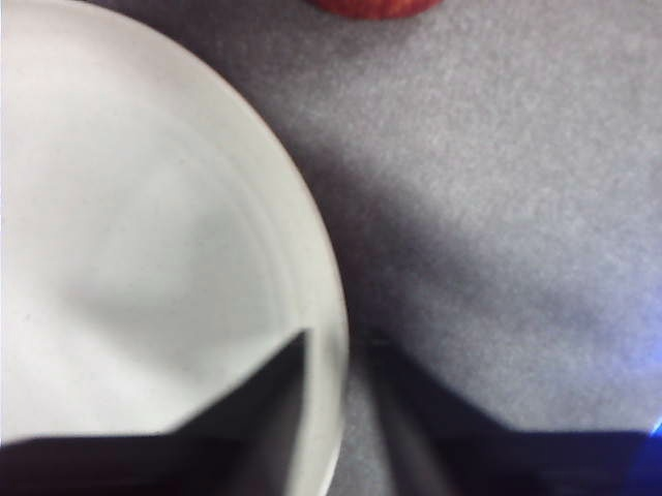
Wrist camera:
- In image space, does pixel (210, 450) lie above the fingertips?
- No
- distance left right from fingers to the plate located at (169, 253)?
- Left by 5.2 cm
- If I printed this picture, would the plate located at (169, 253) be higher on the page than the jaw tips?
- Yes
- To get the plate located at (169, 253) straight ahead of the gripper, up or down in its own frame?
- Up
